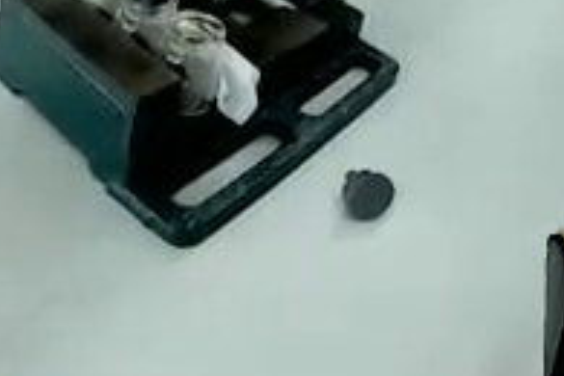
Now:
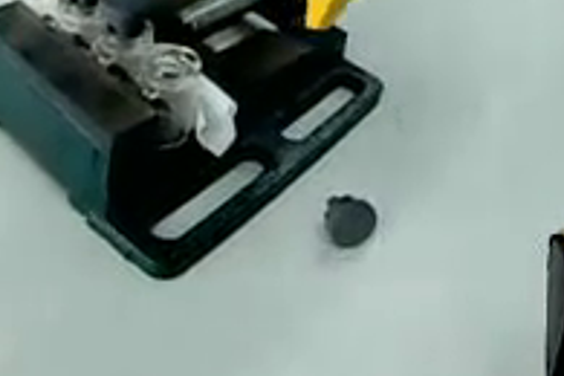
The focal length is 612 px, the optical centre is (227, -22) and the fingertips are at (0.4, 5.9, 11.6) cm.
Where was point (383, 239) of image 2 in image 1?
[400, 214]
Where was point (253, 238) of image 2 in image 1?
[271, 209]
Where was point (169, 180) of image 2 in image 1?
[189, 149]
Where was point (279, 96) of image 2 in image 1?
[296, 74]
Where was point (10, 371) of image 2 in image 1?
[25, 342]
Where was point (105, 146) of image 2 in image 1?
[129, 109]
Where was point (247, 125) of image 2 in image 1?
[266, 98]
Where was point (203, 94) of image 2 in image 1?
[227, 61]
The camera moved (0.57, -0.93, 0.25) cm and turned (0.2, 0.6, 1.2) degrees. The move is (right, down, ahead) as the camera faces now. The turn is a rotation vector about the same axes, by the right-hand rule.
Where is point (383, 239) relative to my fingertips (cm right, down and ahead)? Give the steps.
Same point in image 1: (400, 214)
Lens distortion: too large to triangulate
Estimated depth ≈ 20.6 cm
Right of the camera ≈ 5.8 cm
Down from the camera ≈ 9.6 cm
From the fingertips = (right, down, depth) - fingertips = (5.8, 9.6, 20.6) - (0.4, 5.9, 11.6) = (5.4, 3.7, 9.0) cm
Between the fingers? no
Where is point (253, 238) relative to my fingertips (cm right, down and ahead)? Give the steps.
Same point in image 1: (271, 209)
Lens distortion: too large to triangulate
Estimated depth ≈ 19.9 cm
Right of the camera ≈ 0.9 cm
Down from the camera ≈ 9.0 cm
From the fingertips = (right, down, depth) - fingertips = (0.9, 9.0, 19.9) - (0.4, 5.9, 11.6) = (0.5, 3.1, 8.3) cm
Between the fingers? no
